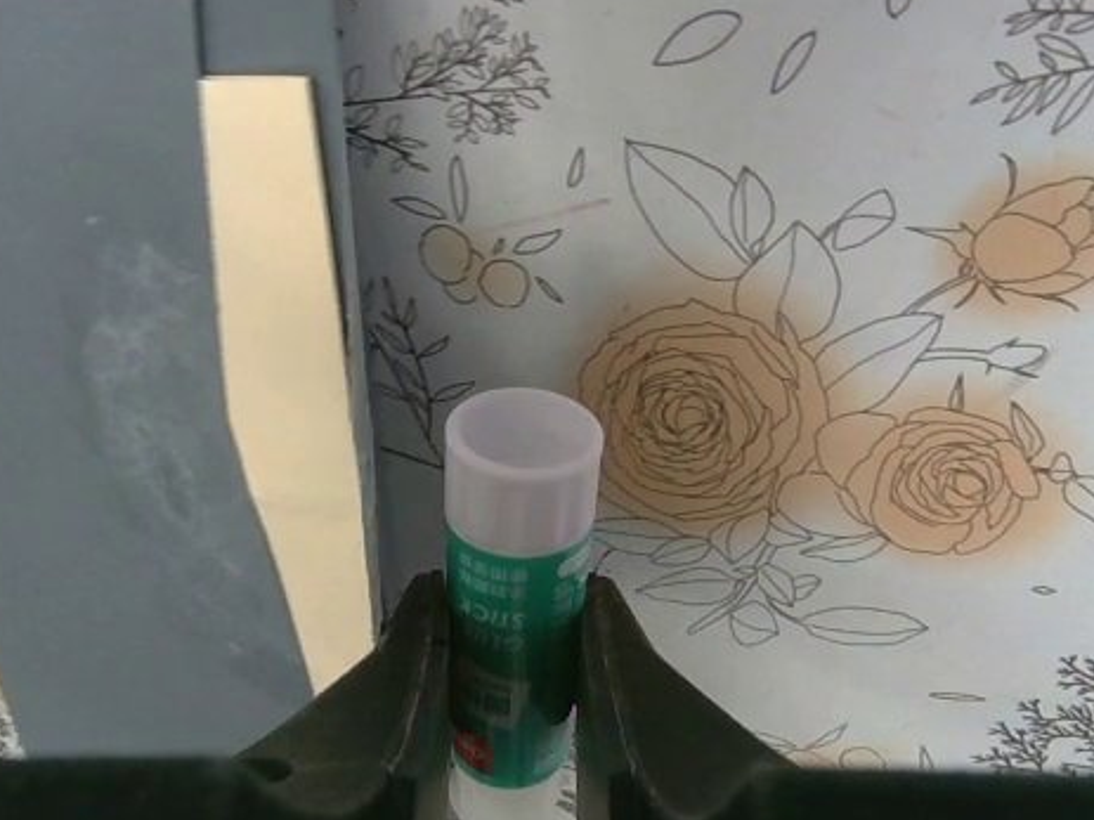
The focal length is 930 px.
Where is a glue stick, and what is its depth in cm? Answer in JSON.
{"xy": [523, 447], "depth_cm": 11.0}
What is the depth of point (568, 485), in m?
0.109
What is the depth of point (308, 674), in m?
0.200
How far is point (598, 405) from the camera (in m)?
0.156
